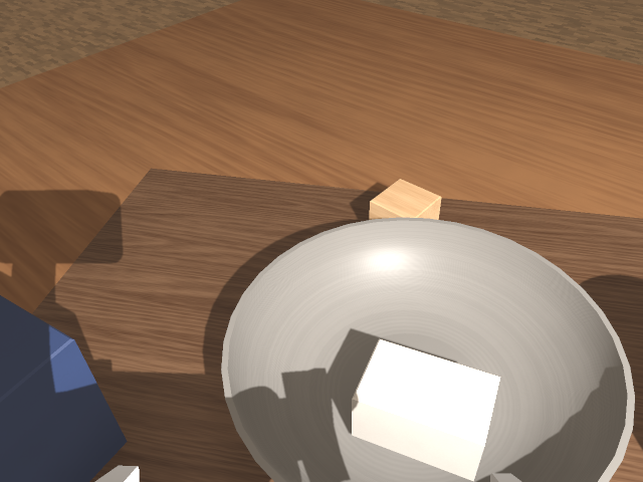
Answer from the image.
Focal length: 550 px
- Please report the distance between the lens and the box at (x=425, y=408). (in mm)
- Looks like 245mm.
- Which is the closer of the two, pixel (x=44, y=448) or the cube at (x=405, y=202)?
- Should be pixel (x=44, y=448).
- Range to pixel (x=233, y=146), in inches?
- I'd say 19.7in.
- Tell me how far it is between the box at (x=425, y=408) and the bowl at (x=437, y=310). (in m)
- I'd say 0.095m.
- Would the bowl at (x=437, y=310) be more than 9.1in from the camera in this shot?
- Yes
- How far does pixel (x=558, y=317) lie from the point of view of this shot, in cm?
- I'd say 29.6cm.
